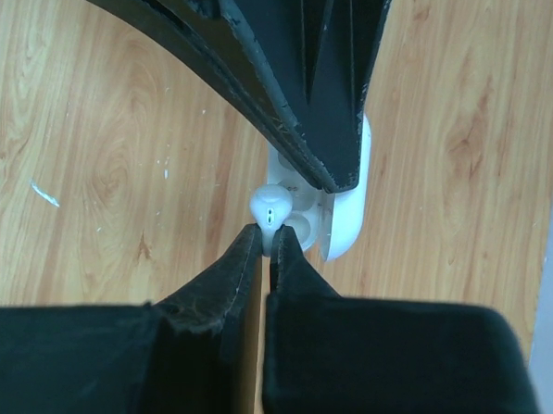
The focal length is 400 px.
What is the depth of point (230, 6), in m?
0.083
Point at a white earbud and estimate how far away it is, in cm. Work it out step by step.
Position in the image: (272, 198)
Edge pixels: (250, 209), (281, 224)
Span in pixels = √((281 - 250)² + (224 - 209)²) = 34 px
Actual span ≈ 1.2 cm
Depth = focal length · actual span / span in pixels = 400 · 1.2 / 34 = 14.1 cm
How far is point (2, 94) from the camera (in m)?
0.338
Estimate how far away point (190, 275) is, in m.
0.389
